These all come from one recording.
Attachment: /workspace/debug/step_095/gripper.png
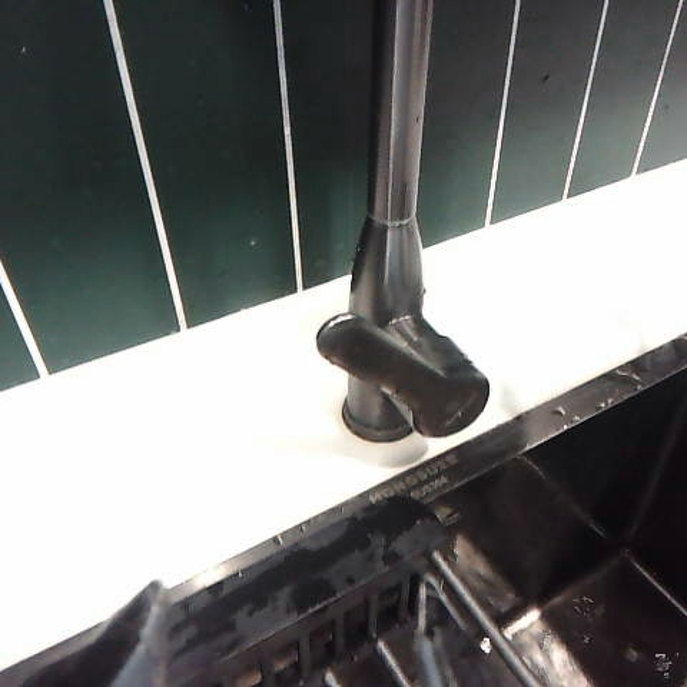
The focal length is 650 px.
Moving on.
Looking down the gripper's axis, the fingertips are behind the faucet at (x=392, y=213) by 23.5cm.
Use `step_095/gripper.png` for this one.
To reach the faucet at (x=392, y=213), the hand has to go right.
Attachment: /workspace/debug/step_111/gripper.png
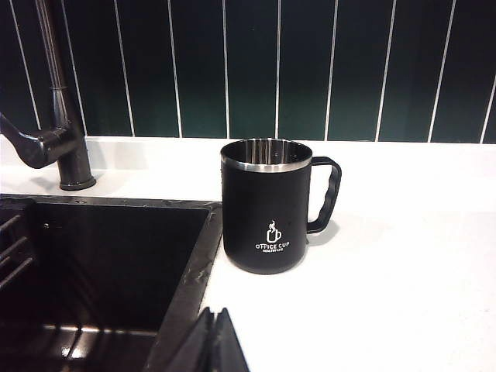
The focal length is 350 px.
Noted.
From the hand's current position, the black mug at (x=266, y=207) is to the right.
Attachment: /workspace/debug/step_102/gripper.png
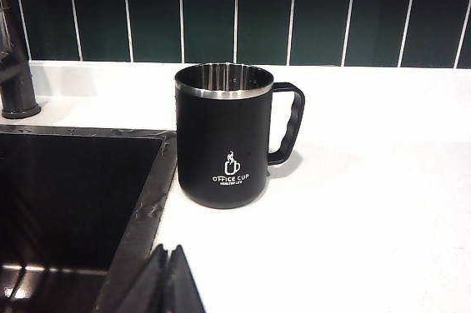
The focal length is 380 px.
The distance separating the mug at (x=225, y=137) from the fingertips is 20.5cm.
